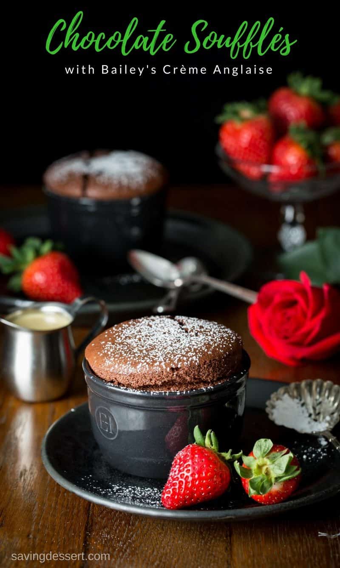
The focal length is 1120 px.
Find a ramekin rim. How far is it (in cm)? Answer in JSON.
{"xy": [167, 392], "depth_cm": 63.1}
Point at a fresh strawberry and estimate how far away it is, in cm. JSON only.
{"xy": [197, 473], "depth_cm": 60.6}
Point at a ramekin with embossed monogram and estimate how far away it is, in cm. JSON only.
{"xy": [163, 390], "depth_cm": 63.7}
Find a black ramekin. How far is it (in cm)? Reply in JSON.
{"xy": [161, 420], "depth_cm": 63.4}
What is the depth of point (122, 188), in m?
0.996
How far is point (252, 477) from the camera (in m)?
0.609
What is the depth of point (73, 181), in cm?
100.7
